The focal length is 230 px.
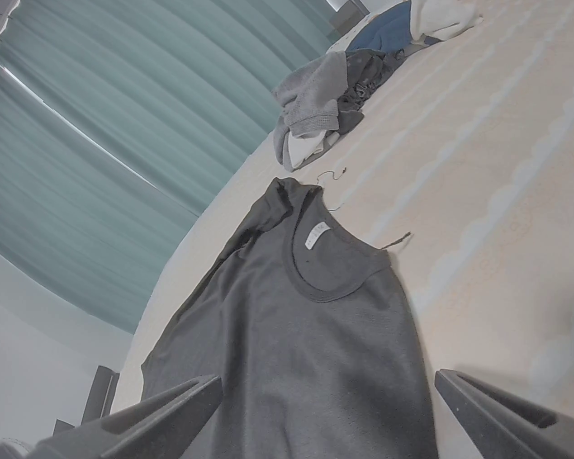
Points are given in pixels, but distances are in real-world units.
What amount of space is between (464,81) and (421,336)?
291 mm

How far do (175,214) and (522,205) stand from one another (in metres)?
1.909

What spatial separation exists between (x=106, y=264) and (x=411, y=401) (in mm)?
2409

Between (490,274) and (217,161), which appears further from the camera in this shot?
(217,161)

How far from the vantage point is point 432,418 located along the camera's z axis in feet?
0.229

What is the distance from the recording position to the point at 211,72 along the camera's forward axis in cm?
134.6

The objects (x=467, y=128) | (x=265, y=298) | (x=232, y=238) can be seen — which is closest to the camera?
(x=467, y=128)

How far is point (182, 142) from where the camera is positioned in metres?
1.518

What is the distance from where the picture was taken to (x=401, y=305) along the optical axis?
120 mm

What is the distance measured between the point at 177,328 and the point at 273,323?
321mm

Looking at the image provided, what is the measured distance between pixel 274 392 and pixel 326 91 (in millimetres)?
424

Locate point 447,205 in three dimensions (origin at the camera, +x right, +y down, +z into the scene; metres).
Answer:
(0.110, -0.020, 0.140)

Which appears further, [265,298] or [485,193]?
[265,298]

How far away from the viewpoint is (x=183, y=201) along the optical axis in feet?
5.590

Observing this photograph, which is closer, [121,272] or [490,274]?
[490,274]

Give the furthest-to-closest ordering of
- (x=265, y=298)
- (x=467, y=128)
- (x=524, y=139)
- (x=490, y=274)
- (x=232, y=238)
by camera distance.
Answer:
1. (x=232, y=238)
2. (x=265, y=298)
3. (x=467, y=128)
4. (x=524, y=139)
5. (x=490, y=274)

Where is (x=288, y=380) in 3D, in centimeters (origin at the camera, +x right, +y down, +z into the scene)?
(-0.2, 11.0, 15.1)

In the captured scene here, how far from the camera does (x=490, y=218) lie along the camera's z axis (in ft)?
0.354

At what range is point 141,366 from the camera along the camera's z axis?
55.2cm

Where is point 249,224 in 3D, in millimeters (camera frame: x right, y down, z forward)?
(-57, -8, 356)

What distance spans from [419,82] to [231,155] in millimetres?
1465

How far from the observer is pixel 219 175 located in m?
1.659

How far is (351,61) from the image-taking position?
1.292 feet
